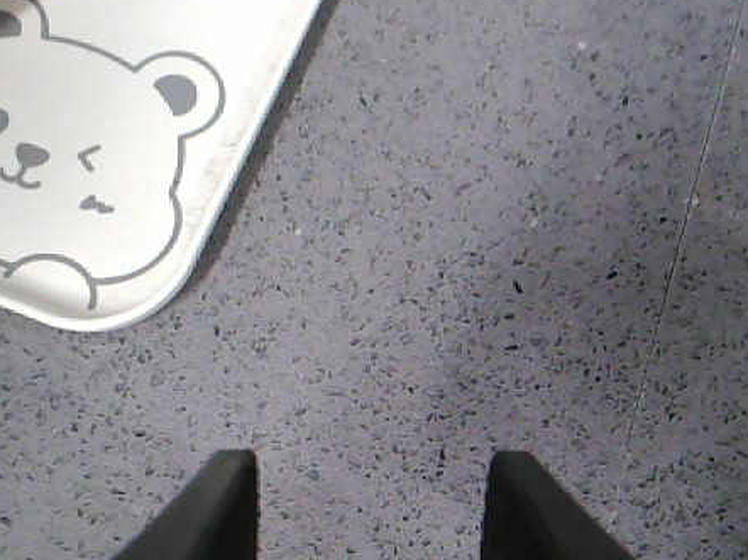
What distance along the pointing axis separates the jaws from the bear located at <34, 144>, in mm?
Approx. 190mm
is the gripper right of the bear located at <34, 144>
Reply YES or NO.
YES
